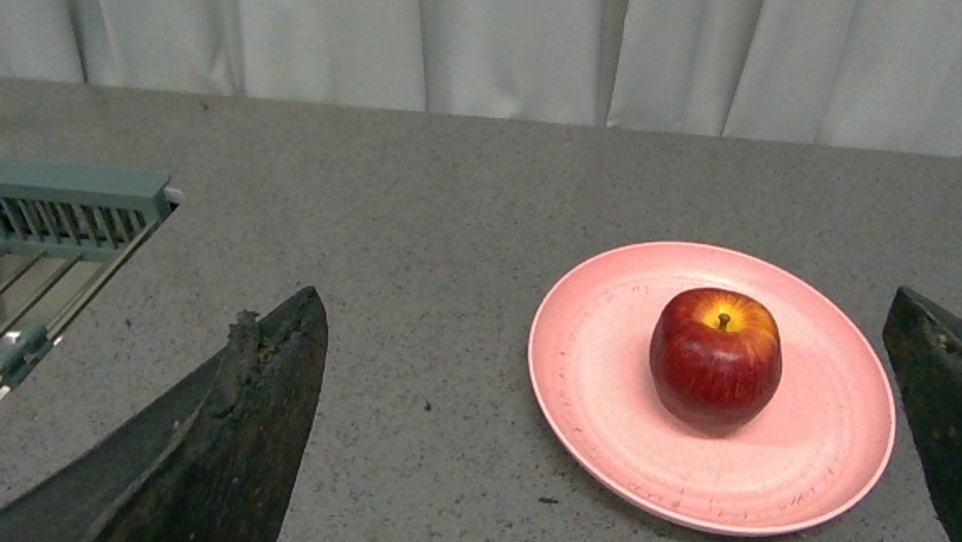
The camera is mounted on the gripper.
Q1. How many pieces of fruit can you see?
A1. Just one

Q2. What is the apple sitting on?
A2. A pink plate

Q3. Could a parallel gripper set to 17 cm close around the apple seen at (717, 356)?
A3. Yep

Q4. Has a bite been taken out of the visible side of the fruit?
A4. No, the side in view looks whole.

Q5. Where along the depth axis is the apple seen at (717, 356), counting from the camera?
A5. The depth is 37.2 cm.

